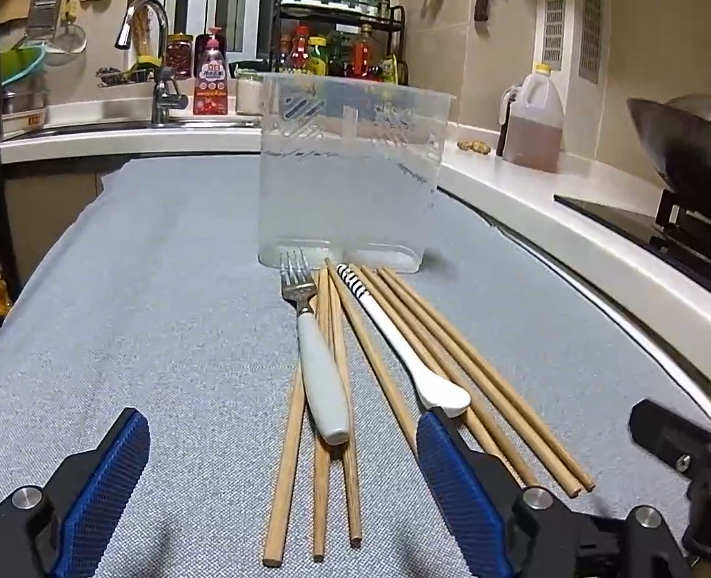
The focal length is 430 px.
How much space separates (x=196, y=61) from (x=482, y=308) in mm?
1210

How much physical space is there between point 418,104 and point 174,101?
97.2cm

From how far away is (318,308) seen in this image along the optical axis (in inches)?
11.15

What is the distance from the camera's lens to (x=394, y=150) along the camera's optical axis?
321 mm

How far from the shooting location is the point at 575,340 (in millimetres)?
298

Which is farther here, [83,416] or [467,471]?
[83,416]

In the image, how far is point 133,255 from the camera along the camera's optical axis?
1.054 feet

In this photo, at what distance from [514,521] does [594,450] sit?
0.164m

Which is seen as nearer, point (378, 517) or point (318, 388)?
point (378, 517)

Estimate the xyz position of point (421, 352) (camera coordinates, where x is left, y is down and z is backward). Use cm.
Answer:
(-4.0, 3.7, -24.9)

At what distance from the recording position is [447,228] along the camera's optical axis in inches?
19.47

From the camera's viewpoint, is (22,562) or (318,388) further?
(318,388)

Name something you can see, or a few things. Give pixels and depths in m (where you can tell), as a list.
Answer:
- striped handle [412,363]: 0.234 m
- grey mat [161,335]: 0.229 m
- clear plastic two-part holder [350,170]
- white-handled fork [319,376]: 0.196 m
- spice rack [340,38]: 1.167 m

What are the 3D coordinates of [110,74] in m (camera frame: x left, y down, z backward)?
(0.649, -0.610, -0.918)

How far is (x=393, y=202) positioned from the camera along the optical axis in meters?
0.343

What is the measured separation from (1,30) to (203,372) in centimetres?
150.3

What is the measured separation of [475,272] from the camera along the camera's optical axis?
38.7 centimetres

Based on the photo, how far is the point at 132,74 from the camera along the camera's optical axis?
0.931 m
